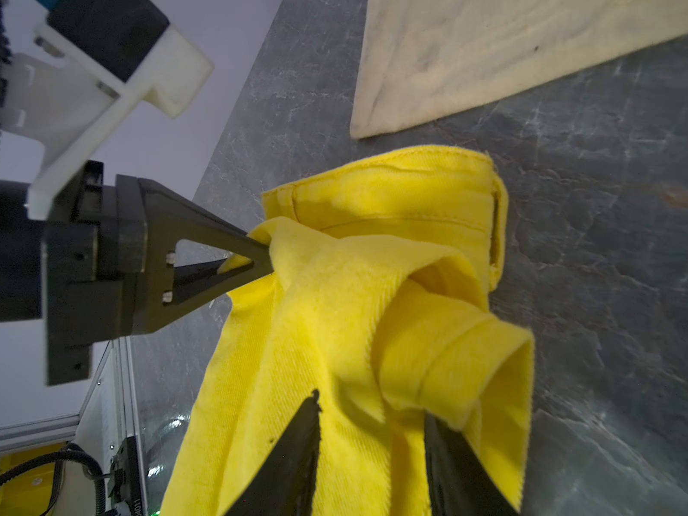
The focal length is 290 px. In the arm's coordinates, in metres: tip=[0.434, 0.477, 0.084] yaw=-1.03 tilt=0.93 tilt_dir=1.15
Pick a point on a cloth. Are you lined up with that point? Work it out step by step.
Cloth: pixel (367, 323)
Spot straight below the gripper: (445, 390)
Error right in the image ~ 0.008 m, after correcting for the viewing angle (in raw pixels, the point is left of the landing spot)
Error up in the image ~ 0.028 m
Image right, in the arm's axes = (cos(yaw), sin(yaw)) = (cos(-1.03), sin(-1.03)) = (0.515, -0.857)
Image up, in the arm's axes = (-sin(yaw), cos(yaw)) = (0.857, 0.515)
Move = error right * image right + error up * image up = 0.008 * (0.515, -0.857) + 0.028 * (0.857, 0.515) = (0.028, 0.008) m
New position = tip + move = (0.434, 0.477) + (0.028, 0.008) = (0.462, 0.485) m
Distance to move = sqrt(0.028**2 + 0.008**2) = 0.029 m
Lined up (within 0.02 m)? 0.029 >= 0.02, so no
